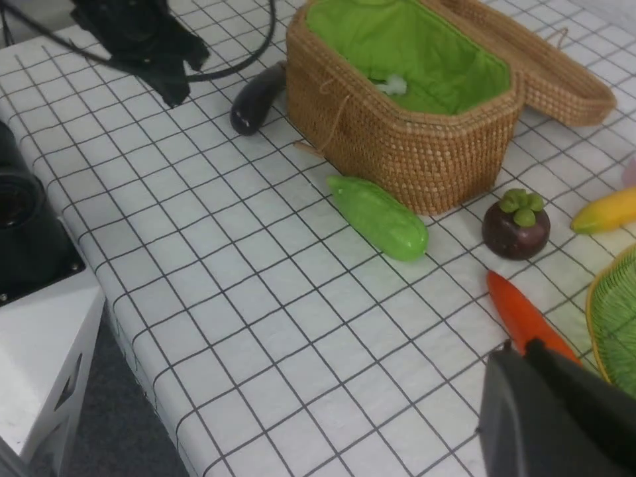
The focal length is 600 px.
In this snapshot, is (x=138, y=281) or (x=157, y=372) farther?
(x=138, y=281)

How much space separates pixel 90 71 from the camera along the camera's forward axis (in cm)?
82.2

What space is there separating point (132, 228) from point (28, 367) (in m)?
0.173

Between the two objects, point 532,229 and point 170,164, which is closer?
point 532,229

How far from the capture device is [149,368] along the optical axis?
1.758ft

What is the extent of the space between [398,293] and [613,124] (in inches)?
15.36

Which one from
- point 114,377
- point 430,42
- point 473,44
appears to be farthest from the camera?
point 114,377

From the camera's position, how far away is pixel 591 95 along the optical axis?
745 mm

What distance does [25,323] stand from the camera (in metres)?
0.577

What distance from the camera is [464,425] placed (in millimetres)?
509

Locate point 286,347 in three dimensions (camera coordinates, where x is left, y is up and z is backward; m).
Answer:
(0.029, -0.100, -0.550)

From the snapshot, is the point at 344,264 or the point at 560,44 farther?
the point at 560,44

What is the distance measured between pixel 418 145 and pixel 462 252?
0.125 meters

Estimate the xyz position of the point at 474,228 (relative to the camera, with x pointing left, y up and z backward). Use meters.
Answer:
(-0.166, 0.010, -0.652)

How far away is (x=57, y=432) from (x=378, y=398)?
34.7 centimetres

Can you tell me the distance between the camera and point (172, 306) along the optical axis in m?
0.576

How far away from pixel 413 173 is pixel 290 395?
0.832 feet

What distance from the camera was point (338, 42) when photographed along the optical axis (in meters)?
0.751

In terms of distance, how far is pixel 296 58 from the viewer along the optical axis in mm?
680

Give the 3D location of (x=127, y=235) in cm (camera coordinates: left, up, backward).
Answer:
(20.3, 0.3, -63.3)

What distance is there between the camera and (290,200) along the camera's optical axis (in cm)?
67.2

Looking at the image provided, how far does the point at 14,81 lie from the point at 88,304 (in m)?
0.396

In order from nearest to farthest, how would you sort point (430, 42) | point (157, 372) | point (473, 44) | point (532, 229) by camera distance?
point (157, 372), point (532, 229), point (473, 44), point (430, 42)
